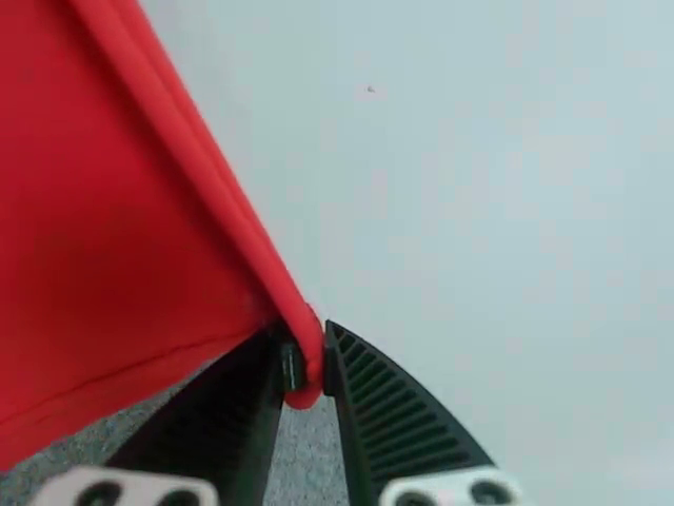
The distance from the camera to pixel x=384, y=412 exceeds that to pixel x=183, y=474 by 0.8 inches.
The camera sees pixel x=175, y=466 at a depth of 3.1 inches.
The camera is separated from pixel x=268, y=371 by 4.4 inches.
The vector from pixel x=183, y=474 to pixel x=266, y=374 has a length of 1.4 inches.
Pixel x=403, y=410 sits 3.8 inches from the camera.
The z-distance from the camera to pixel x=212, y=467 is 3.1 inches.
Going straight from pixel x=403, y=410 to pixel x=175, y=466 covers 1.7 inches.
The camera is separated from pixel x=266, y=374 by 4.3 inches.
